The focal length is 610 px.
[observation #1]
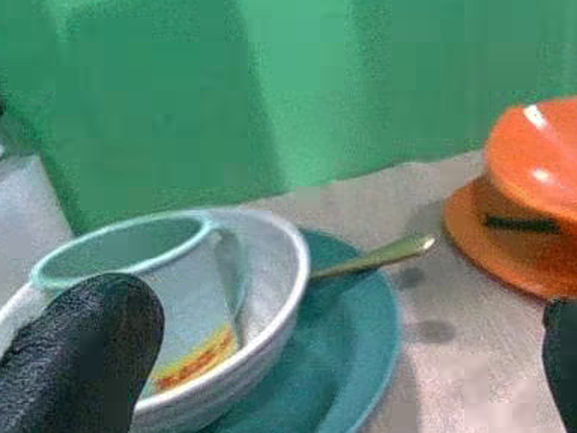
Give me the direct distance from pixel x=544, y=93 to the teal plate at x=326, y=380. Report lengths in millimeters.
Approximately 345 millimetres.
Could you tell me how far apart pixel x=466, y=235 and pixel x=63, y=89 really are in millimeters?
Approximately 304 millimetres.
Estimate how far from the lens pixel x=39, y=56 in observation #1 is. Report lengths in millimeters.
Approximately 443 millimetres.
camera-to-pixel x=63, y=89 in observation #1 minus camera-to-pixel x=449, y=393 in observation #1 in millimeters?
Approximately 170 millimetres.
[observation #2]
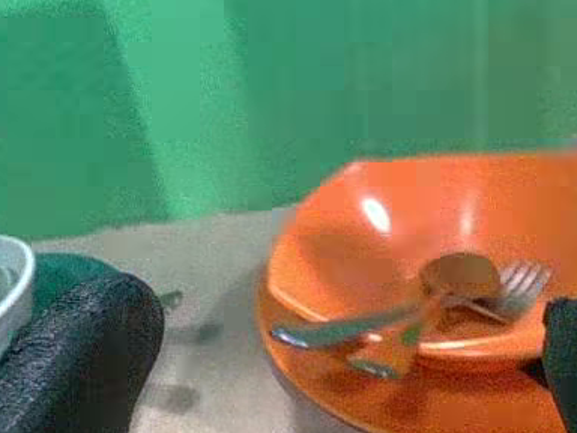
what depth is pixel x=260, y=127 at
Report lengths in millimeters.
Approximately 456 millimetres.
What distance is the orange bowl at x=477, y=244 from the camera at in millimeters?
Approximately 337 millimetres.
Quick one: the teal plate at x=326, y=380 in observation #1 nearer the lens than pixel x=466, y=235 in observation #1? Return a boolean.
True
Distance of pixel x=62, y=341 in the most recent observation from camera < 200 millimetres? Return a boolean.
True
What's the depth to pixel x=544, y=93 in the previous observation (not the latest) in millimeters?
Approximately 506 millimetres.
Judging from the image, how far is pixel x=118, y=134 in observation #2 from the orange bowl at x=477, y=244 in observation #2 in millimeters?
Approximately 279 millimetres.
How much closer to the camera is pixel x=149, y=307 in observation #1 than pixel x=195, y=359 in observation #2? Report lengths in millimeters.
227 millimetres.
